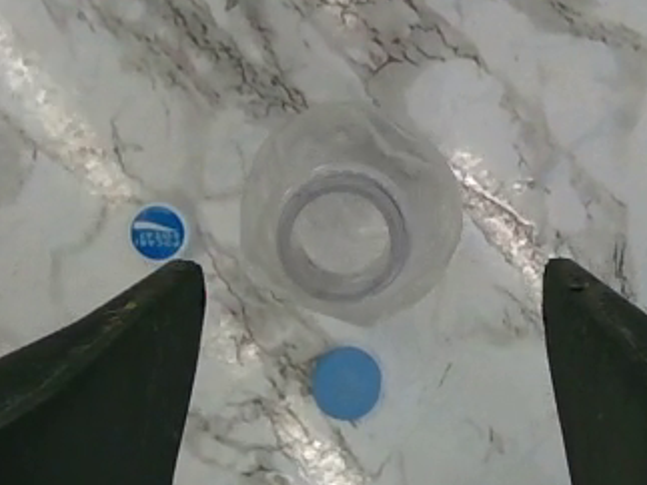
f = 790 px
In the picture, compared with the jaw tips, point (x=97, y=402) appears lower.
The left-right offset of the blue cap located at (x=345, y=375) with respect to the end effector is 20 millimeters left.
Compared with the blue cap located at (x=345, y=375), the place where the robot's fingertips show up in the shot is higher.
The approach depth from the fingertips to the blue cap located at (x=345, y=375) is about 83 millimeters.
